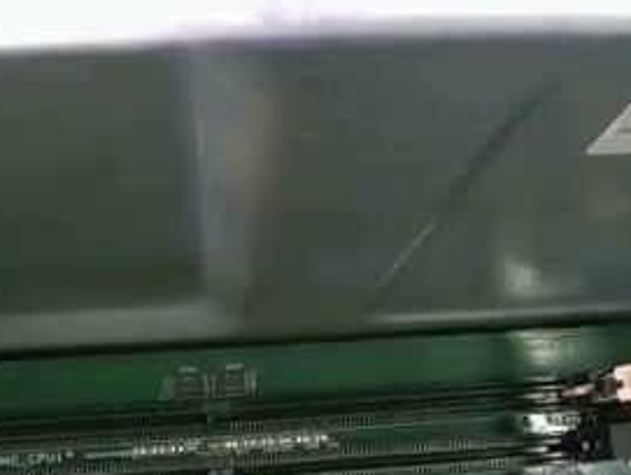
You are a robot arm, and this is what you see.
Relative to the camera, the point at (480, 182) sits at a depth of 9.9 centimeters.
distance from the point at (480, 182) to the point at (492, 424) is roughly 9.4 centimeters
The point at (341, 415) sits 18.0 centimeters from the camera.
Straight-line distance, the point at (341, 415) to the point at (112, 268): 6.5 centimeters.
The point at (138, 261) is at a depth of 12.9 centimeters.
